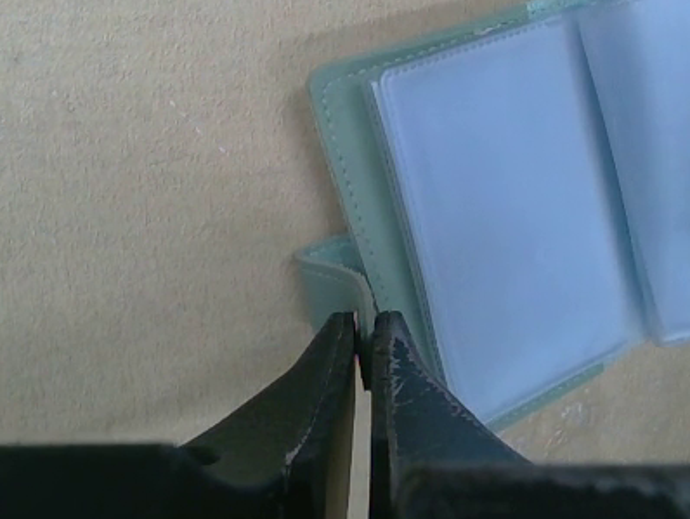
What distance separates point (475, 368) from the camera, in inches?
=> Approximately 6.6 in.
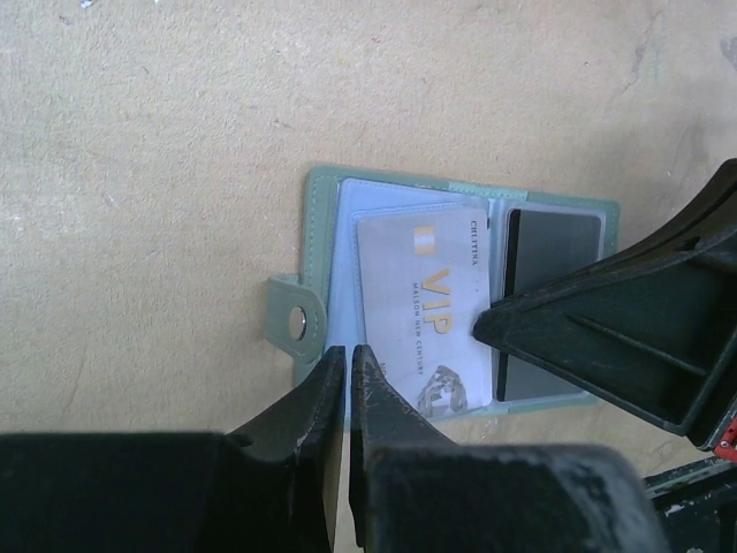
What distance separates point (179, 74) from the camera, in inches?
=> Approximately 5.7 in.
